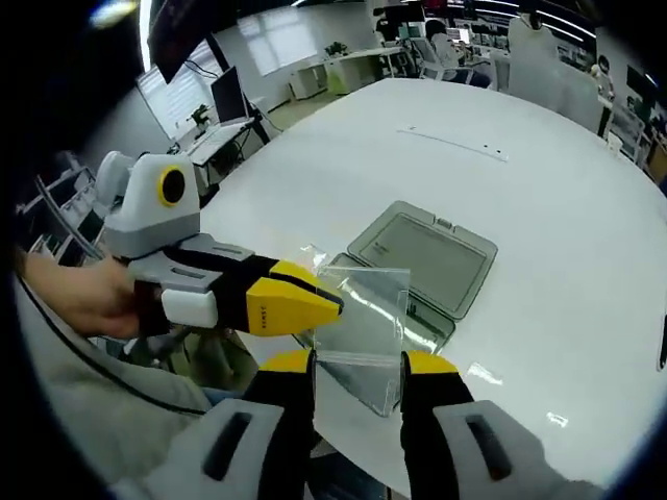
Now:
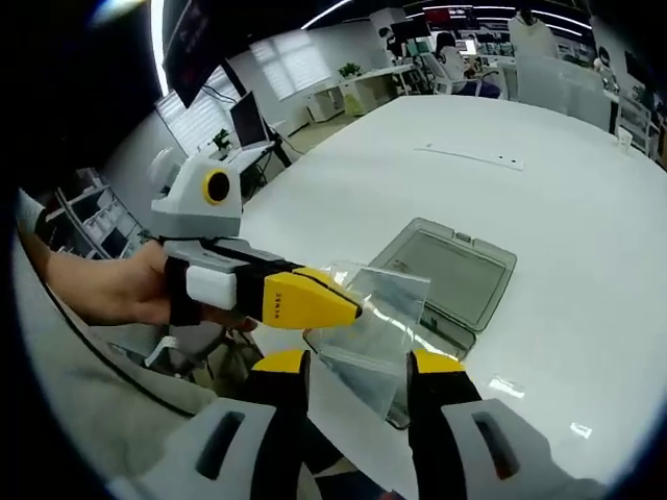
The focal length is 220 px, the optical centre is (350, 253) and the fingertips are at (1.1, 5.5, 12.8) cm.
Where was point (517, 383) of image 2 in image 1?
[496, 372]
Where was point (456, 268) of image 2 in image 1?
[437, 254]
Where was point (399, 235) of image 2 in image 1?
[379, 218]
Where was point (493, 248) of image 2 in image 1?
[474, 236]
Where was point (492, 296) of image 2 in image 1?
[472, 284]
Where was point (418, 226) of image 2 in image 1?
[399, 209]
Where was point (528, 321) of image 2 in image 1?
[507, 311]
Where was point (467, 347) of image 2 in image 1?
[446, 334]
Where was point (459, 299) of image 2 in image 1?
[438, 285]
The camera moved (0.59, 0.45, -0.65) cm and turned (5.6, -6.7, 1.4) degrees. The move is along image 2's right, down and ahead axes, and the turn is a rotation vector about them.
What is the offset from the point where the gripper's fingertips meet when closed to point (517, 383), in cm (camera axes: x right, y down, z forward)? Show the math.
Match in image 1: (496, 372)
Lens distortion: too large to triangulate
Estimated depth: about 15.4 cm
Right of the camera: about 18.1 cm
Down from the camera: about 14.2 cm
From the fingertips = (right, down, depth) - fingertips = (18.1, 14.2, 15.4) - (1.1, 5.5, 12.8) = (17.0, 8.7, 2.6) cm
Is that point where the fingertips would close? no
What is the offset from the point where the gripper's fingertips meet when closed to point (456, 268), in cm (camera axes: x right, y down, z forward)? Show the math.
Match in image 1: (437, 254)
Lens distortion: too large to triangulate
Estimated depth: about 26.8 cm
Right of the camera: about 14.1 cm
Down from the camera: about 2.0 cm
From the fingertips = (right, down, depth) - fingertips = (14.1, 2.0, 26.8) - (1.1, 5.5, 12.8) = (13.0, -3.5, 14.0) cm
Is that point where the fingertips would close? no
